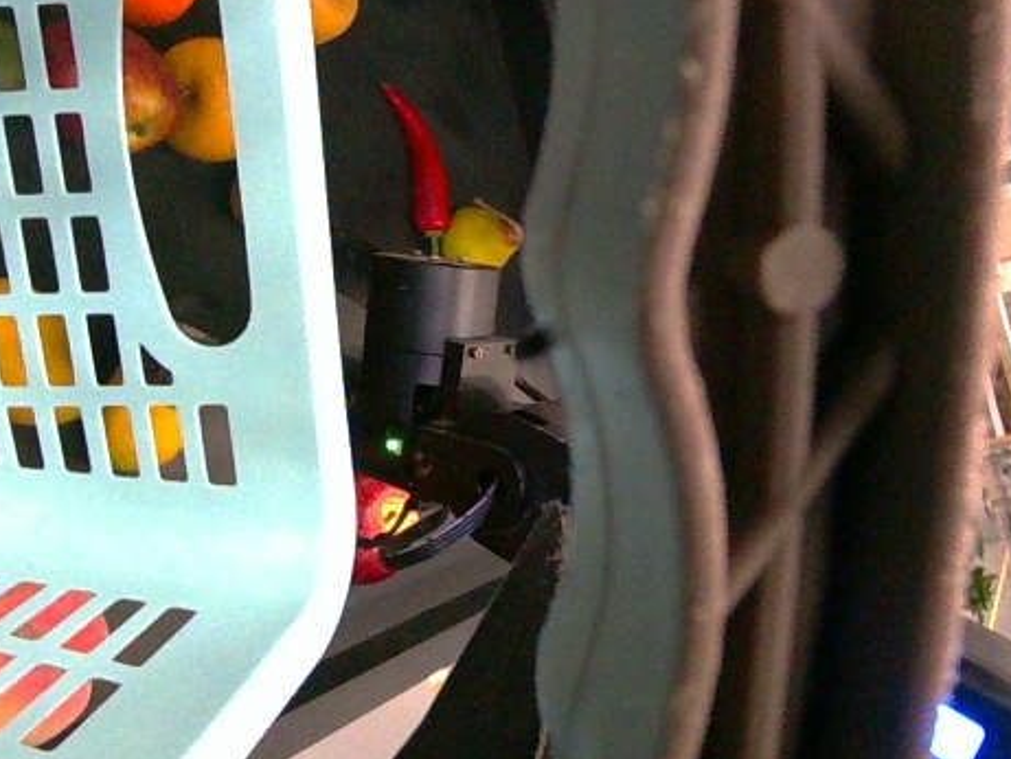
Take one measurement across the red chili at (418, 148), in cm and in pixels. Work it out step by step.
True size ≈ 13.3 cm
Endpoints: (406, 96), (440, 237)
Size in the image = √((440 - 406)² + (237 - 96)²) = 145 px
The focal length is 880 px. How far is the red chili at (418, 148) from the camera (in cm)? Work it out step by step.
Depth = focal length × true size / size in the image = 880 × 13.3 / 145 = 80.7 cm
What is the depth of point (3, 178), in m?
0.22
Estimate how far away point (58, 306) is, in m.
0.23
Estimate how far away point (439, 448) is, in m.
0.32
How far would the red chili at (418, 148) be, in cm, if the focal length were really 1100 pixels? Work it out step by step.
Depth = focal length × true size / size in the image = 1100 × 13.3 / 145 = 100.9 cm
